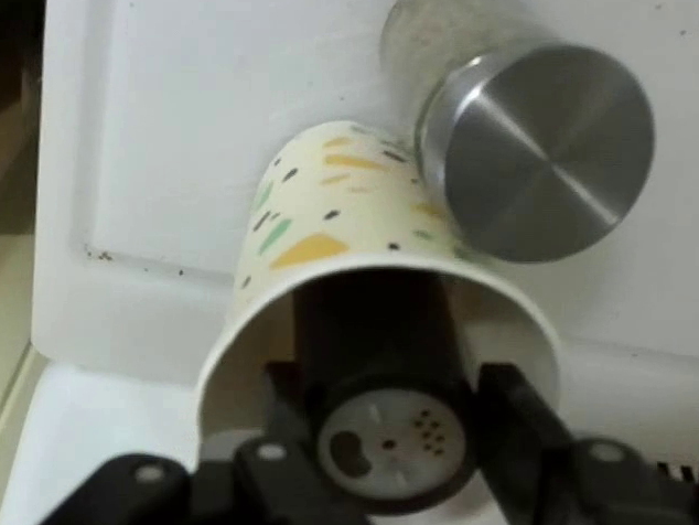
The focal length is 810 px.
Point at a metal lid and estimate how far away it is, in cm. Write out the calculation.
Location: (549, 153)
Edge pixels: (442, 197), (645, 95)
Span in pixels = sqrt((645 - 442)^2 + (197 - 95)^2) = 227 px
Physical span: about 4.3 cm
Depth = focal length * physical span / span in pixels = 810 * 4.3 / 227 = 15.3 cm
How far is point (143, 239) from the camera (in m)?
0.290
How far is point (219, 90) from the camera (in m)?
0.257
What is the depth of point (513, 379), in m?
0.155
